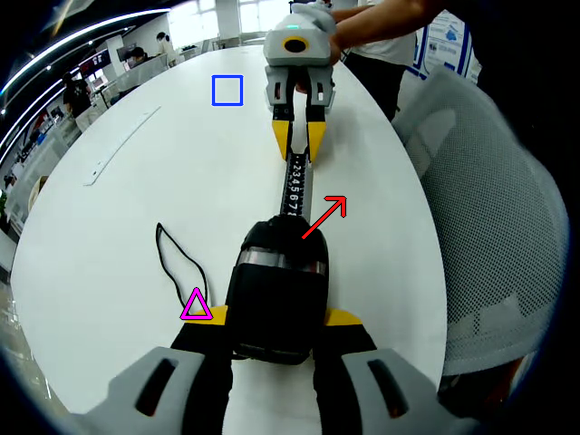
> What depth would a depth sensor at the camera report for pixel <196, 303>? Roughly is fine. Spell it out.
One hundred forty-six millimetres.
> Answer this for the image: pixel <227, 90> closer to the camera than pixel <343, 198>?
No.
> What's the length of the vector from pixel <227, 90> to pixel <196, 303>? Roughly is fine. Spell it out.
Four hundred ninety-two millimetres.
